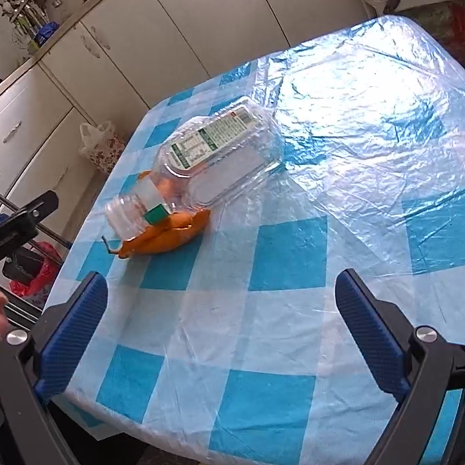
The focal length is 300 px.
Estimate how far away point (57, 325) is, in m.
0.077
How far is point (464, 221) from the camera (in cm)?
14.2
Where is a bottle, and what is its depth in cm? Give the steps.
Position in the image: (222, 154)
Endpoints: (105, 206), (277, 130)
Size in the image = sqrt((277 - 105)^2 + (206 - 130)^2) = 188 px
True size: about 16.1 cm
Depth = focal length * true size / size in the image = 300 * 16.1 / 188 = 25.7 cm
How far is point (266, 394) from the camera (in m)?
0.143
